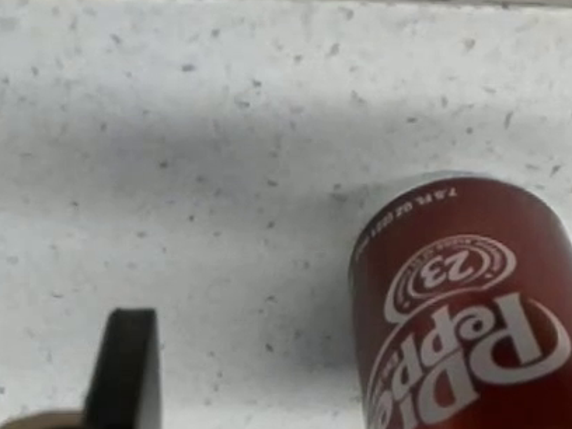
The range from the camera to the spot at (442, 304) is 21.5 centimeters.
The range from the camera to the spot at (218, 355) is 28.8 centimeters.
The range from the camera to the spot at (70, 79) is 24.2 centimeters.
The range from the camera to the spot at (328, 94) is 24.7 centimeters.
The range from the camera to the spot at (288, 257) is 27.1 centimeters.
